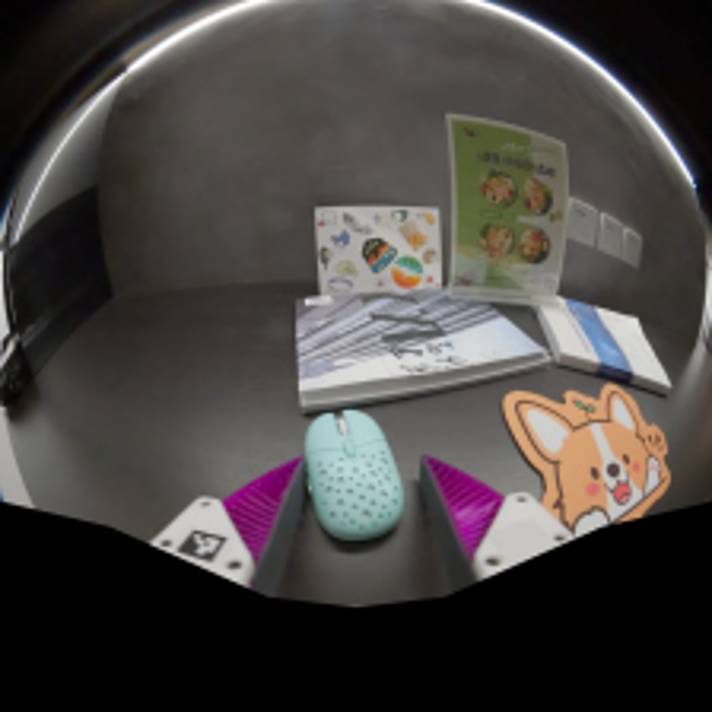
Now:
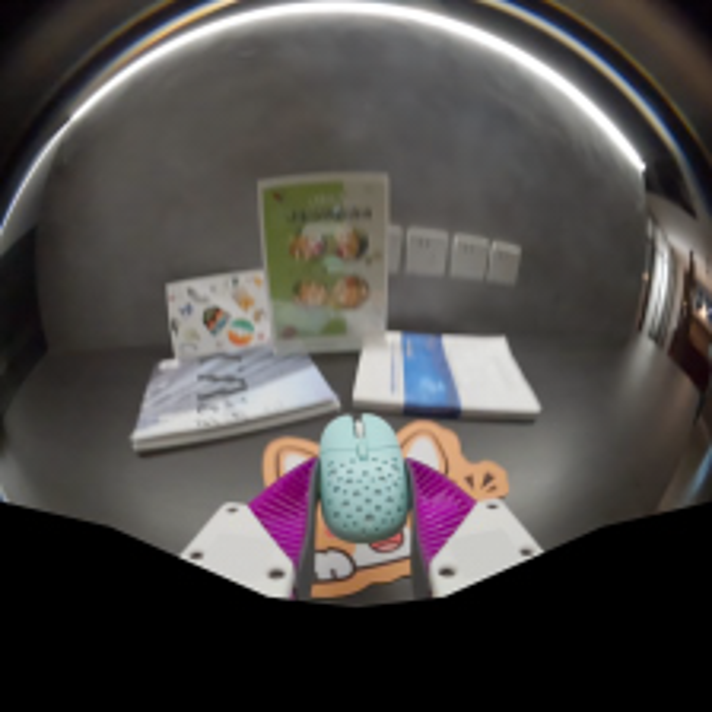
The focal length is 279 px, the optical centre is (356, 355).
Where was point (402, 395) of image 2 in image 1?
[595, 356]
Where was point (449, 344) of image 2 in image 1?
[602, 315]
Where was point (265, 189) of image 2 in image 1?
[455, 122]
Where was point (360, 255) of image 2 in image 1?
[546, 211]
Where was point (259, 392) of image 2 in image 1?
[461, 338]
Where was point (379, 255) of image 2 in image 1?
[560, 215]
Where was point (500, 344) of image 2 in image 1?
[634, 323]
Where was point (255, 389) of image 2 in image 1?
[454, 334]
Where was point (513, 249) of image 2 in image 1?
[637, 236]
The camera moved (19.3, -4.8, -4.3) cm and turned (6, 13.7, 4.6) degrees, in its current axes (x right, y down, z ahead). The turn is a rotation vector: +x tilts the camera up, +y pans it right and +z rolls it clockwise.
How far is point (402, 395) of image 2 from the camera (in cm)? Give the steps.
Same point in image 1: (595, 356)
Lens distortion: too large to triangulate
Depth by eye ≈ 39.1 cm
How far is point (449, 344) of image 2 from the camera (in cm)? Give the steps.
Same point in image 1: (602, 315)
Lens distortion: too large to triangulate
Depth by eye ≈ 53.6 cm
